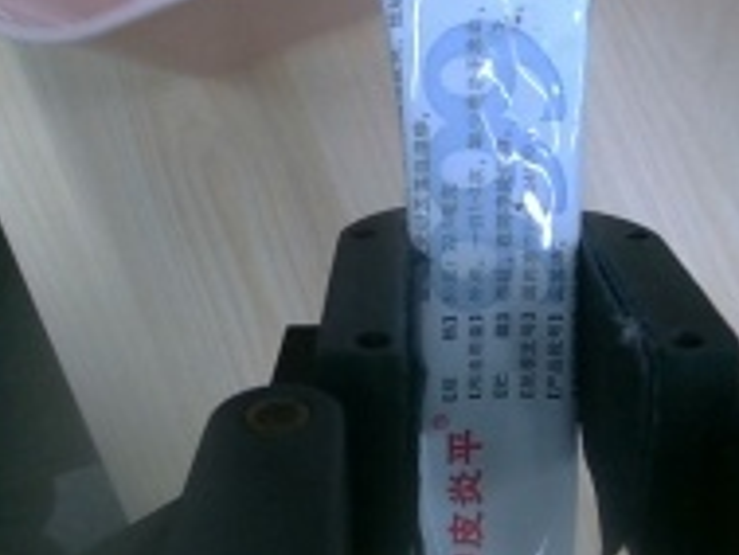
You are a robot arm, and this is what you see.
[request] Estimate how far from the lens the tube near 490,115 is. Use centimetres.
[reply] ~8.8 cm
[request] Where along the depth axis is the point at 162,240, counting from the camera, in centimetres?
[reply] ~28.9 cm
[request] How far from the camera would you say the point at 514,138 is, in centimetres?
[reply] ~8.8 cm
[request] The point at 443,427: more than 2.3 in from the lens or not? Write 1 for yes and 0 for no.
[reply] 1
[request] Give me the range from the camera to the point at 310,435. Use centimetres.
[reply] ~7.0 cm
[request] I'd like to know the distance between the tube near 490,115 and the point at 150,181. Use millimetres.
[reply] ~216 mm
